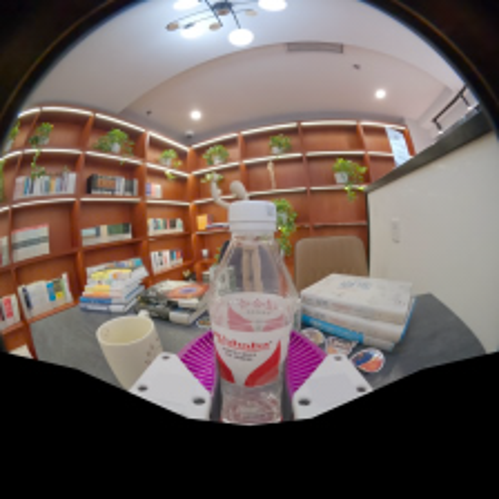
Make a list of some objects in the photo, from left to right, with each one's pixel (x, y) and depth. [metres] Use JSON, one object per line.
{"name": "green potted plant", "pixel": [116, 141], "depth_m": 1.293}
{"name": "white mug", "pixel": [130, 344], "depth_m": 0.167}
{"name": "green potted plant", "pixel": [168, 157], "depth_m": 2.133}
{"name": "green potted plant", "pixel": [217, 154], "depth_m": 2.336}
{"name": "green potted plant", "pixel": [279, 143], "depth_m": 2.114}
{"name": "green potted plant", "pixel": [286, 214], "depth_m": 2.212}
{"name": "wooden bookshelf", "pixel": [292, 161], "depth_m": 2.222}
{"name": "brown chair", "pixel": [315, 259], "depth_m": 0.960}
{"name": "green potted plant", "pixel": [348, 174], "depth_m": 1.879}
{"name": "round sticker", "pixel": [370, 359], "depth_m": 0.232}
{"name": "book", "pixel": [379, 299], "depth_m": 0.297}
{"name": "book", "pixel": [393, 333], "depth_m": 0.232}

